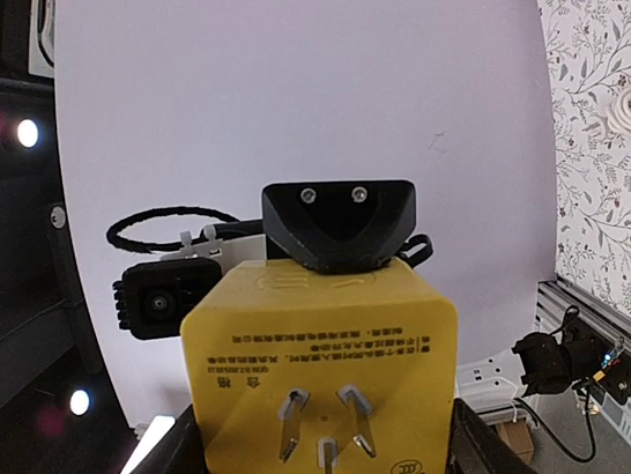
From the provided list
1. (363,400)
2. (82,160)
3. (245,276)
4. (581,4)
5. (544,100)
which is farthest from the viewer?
(82,160)

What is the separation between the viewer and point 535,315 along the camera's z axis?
0.71 m

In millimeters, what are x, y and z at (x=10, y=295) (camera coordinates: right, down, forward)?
(-1972, 400, 2019)

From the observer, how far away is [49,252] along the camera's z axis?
2.42 metres

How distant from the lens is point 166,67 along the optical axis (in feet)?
2.08

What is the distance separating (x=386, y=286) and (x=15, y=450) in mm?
2576

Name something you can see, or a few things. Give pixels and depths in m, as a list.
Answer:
- prongs (326, 453): 0.083 m

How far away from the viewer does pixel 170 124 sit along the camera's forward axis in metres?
0.66

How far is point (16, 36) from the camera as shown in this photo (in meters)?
1.71

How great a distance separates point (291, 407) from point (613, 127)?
19.47 inches

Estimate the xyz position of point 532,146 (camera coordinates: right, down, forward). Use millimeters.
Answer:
(395, -162, 632)

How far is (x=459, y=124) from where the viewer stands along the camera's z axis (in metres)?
0.63

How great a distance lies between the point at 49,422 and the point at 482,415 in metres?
2.44

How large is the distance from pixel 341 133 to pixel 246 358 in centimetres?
60.5

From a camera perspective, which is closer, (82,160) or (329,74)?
(329,74)

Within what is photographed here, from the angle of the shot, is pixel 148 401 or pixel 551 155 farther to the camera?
pixel 148 401

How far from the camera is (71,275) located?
2285mm

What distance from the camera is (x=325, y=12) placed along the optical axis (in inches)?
23.68
